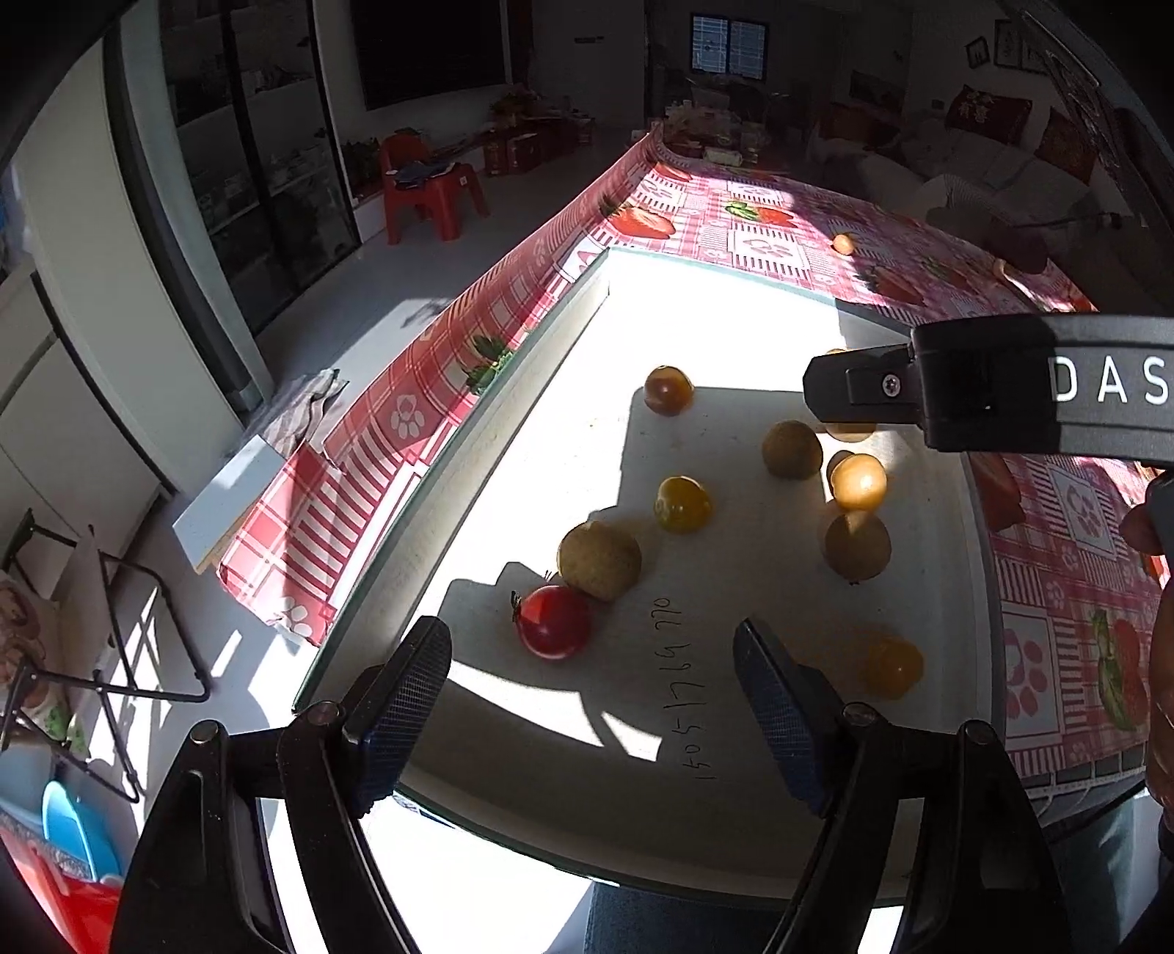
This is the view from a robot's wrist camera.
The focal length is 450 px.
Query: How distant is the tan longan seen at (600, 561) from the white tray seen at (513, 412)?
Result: approximately 3.5 in
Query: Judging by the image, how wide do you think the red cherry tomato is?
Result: approximately 0.9 in
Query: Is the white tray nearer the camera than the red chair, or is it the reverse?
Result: the white tray
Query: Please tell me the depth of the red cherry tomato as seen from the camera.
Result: approximately 5.0 in
